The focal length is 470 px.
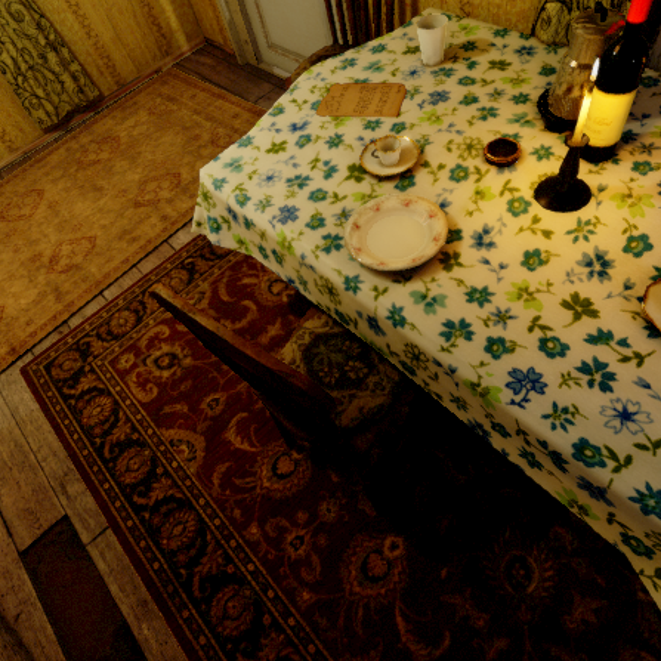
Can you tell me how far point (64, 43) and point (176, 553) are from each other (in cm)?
365

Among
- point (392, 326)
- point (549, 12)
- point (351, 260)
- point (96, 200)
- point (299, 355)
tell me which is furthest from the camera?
point (96, 200)

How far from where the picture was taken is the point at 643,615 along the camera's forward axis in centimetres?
146

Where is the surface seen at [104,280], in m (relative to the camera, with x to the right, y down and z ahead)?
(-1.31, -0.29, 2.83)

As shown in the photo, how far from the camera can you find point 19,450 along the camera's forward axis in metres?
2.32

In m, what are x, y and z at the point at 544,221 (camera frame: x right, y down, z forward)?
(0.60, -0.30, 1.31)

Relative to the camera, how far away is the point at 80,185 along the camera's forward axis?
3408mm

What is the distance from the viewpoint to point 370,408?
140 cm

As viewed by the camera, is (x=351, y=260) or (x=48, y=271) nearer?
(x=351, y=260)

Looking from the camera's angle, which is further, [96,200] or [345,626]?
[96,200]

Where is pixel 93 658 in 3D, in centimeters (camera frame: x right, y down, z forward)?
(-88, 123, 177)

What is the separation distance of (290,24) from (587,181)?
2.66 meters

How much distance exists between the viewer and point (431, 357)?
47.5 inches

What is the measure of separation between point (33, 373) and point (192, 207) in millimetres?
1309

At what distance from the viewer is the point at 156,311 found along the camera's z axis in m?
2.62

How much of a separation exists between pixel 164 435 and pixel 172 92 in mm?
2932

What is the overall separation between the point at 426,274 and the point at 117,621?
1756 mm

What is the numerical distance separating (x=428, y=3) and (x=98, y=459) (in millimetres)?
2609

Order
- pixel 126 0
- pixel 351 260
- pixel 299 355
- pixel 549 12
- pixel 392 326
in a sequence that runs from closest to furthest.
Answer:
pixel 392 326 → pixel 351 260 → pixel 299 355 → pixel 549 12 → pixel 126 0

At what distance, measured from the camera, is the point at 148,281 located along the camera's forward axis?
9.06 feet

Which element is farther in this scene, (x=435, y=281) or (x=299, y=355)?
(x=299, y=355)

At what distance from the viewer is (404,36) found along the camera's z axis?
6.51 ft

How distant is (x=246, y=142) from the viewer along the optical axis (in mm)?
1800
